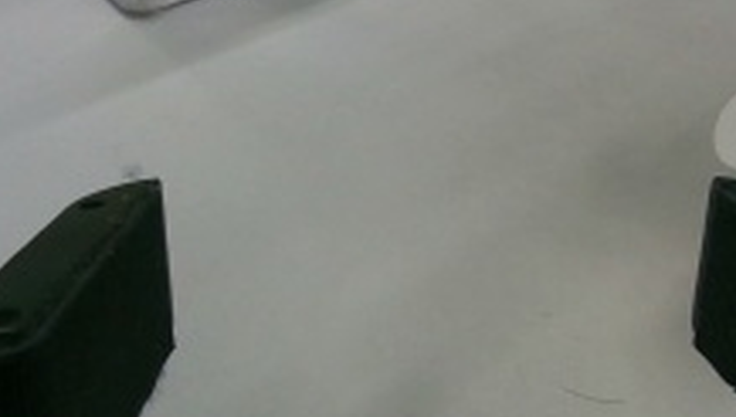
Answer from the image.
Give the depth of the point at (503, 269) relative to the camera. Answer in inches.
roughly 8 in
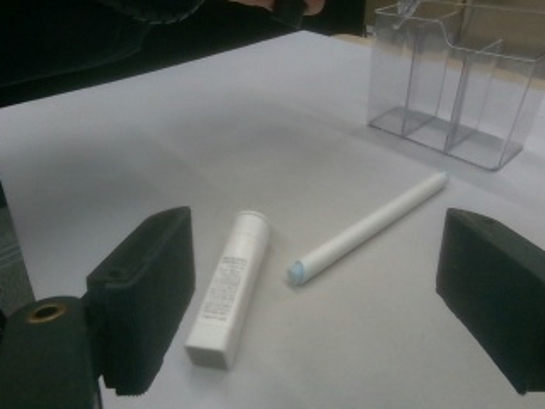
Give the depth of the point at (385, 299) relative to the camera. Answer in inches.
roughly 8 in
